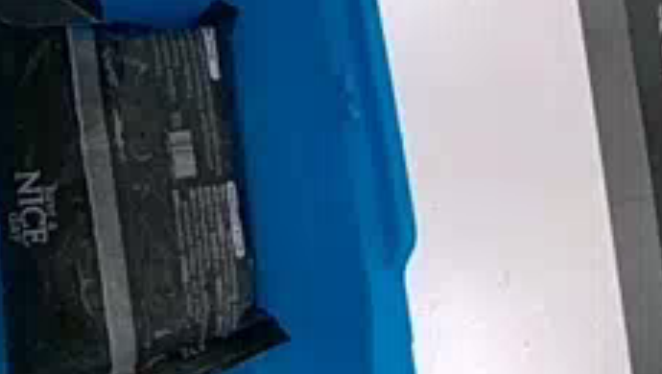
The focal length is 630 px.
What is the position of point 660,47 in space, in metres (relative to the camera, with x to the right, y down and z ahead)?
(0.829, -0.351, 1.571)

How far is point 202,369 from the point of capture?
7.87 inches

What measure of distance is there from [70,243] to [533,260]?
0.219 meters

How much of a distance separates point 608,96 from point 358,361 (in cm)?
146.4

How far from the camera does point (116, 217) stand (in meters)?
0.183

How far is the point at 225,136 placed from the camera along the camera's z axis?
0.195m

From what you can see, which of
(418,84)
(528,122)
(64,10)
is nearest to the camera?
(64,10)

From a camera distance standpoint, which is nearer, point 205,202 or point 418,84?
point 205,202

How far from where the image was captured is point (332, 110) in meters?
0.189

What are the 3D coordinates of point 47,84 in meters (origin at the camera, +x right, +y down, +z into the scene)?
(-0.082, -0.029, 0.179)

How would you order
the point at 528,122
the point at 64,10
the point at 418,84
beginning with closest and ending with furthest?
the point at 64,10, the point at 418,84, the point at 528,122

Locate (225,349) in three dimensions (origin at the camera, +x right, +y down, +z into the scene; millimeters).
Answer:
(-35, 54, 206)

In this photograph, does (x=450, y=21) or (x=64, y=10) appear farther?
(x=450, y=21)

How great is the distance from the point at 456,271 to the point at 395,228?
112mm

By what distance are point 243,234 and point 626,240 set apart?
1.460 meters

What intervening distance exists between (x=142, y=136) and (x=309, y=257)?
0.065 m

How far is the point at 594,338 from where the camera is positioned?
32.4 centimetres

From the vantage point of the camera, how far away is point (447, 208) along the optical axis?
287 millimetres

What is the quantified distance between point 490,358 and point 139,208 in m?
0.185

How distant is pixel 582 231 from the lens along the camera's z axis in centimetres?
32.6

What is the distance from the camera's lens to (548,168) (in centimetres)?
31.8

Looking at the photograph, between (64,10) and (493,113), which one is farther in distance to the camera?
(493,113)

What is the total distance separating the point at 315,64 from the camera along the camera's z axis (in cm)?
19.1
